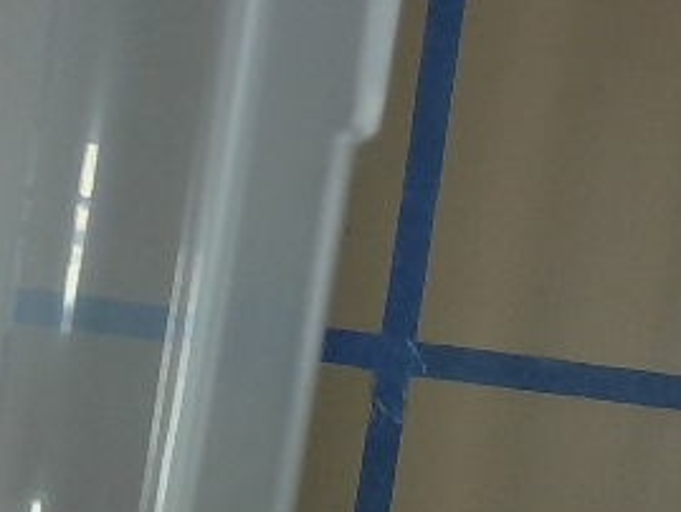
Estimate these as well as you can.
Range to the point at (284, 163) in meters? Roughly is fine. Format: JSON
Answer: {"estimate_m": 0.32}
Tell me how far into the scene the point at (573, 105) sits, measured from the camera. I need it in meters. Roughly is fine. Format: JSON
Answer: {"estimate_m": 0.32}
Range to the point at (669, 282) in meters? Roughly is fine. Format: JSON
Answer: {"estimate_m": 0.33}
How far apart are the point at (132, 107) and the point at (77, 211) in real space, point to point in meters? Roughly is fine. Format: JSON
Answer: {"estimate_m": 0.03}
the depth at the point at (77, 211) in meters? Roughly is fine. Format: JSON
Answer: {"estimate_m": 0.32}
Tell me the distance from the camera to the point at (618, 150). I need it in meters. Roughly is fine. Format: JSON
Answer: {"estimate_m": 0.33}
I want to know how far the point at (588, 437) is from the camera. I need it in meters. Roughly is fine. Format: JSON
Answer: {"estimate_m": 0.34}
